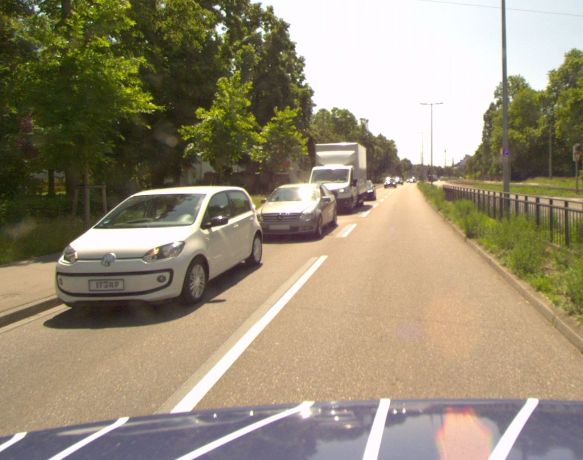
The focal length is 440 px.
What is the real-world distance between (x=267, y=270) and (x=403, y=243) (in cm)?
379

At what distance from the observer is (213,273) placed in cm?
649

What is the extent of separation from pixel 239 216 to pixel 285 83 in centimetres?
3221

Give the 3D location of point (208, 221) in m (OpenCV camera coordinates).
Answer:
(-1.19, -0.15, 7.25)

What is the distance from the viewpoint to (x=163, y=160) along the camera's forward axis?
84.9 ft

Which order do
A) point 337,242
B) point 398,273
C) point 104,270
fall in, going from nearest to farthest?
point 104,270, point 398,273, point 337,242

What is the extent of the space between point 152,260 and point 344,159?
1609 cm

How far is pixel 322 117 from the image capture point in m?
60.0

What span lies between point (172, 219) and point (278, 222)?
4.00m

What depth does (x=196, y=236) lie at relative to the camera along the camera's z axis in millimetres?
6188

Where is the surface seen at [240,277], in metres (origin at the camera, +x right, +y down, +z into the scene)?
(-0.78, 0.80, 8.12)

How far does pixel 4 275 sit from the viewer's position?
28.7 ft

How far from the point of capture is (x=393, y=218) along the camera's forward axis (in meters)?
17.0

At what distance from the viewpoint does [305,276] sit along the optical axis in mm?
7752

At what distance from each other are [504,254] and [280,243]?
20.3 feet

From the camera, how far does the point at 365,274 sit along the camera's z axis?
7.55m

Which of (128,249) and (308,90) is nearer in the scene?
(128,249)

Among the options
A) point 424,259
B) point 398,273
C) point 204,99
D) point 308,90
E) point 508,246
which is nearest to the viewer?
point 508,246

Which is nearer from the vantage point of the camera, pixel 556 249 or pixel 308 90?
pixel 556 249

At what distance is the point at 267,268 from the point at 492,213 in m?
6.86

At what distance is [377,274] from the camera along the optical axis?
7.47 metres

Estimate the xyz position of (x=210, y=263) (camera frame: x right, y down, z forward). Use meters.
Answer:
(-1.01, 0.42, 6.40)
